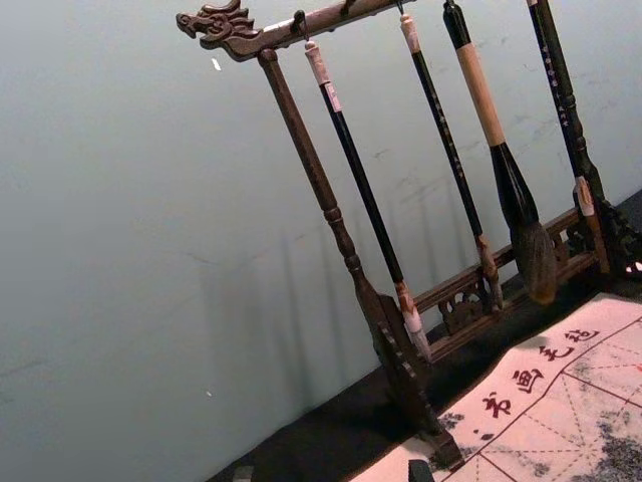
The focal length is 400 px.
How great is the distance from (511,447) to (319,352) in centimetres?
21.3

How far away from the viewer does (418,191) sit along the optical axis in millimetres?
418

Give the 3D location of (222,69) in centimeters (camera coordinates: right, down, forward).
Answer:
(-8.7, -14.3, 34.0)

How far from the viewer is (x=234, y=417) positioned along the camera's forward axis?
1.266 feet

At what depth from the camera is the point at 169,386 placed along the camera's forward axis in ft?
1.235

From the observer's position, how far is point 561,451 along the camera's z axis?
204 mm

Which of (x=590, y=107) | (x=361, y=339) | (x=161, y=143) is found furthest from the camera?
(x=590, y=107)

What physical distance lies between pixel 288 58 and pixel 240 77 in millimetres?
46

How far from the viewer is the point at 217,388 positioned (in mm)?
388

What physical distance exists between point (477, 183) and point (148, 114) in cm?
33.8

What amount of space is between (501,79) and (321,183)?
31.8cm

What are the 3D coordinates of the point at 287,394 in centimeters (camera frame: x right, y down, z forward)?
(-3.5, 15.9, 39.4)

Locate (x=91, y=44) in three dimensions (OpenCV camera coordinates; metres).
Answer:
(-0.179, -0.147, 0.303)

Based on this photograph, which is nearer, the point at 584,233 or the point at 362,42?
the point at 584,233

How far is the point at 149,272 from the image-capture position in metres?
0.356

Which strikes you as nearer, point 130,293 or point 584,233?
point 584,233

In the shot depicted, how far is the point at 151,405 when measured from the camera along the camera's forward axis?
1.228 ft

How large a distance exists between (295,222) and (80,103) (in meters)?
0.205

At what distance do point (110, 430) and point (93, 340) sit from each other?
0.090 metres

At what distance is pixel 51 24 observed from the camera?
0.959ft

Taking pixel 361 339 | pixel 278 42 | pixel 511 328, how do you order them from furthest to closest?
1. pixel 361 339
2. pixel 511 328
3. pixel 278 42

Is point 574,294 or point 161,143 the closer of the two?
point 574,294

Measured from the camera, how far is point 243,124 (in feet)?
1.171
